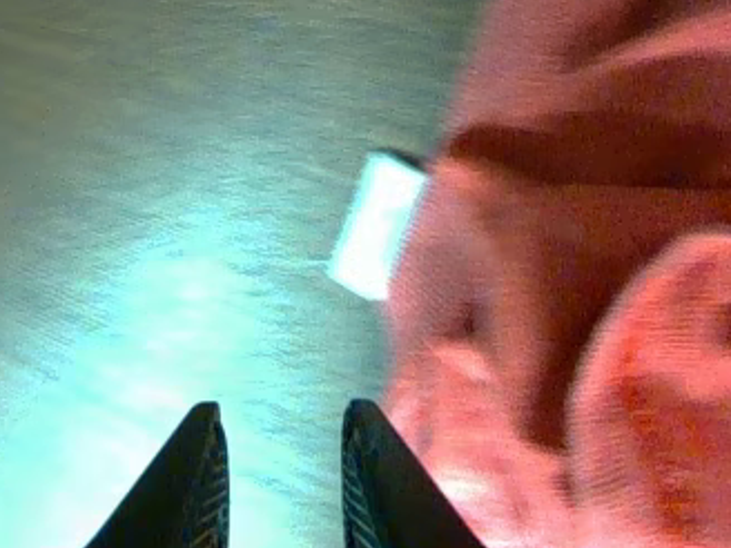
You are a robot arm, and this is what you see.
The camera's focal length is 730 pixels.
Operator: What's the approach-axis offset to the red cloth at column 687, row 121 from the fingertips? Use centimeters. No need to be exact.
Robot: Roughly 4cm ahead of the tips.
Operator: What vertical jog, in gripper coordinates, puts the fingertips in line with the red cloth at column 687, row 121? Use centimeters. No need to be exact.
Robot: It's 3cm up in the gripper's frame.
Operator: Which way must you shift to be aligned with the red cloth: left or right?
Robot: Right.
